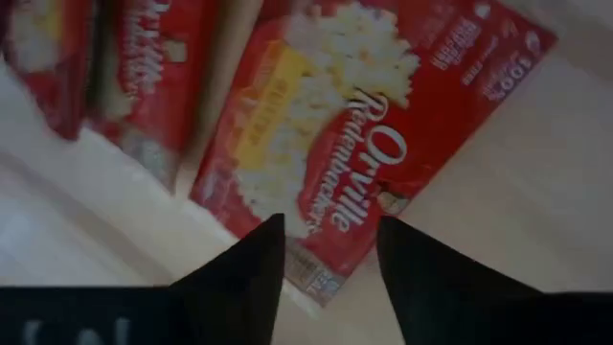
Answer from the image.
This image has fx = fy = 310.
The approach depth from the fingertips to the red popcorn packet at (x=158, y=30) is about 0.06 m.
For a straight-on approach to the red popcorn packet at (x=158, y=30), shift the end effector 0.08 m left and 0.07 m up.
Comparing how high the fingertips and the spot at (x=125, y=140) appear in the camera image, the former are lower.
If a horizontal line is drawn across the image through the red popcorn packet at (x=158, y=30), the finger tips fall below it.
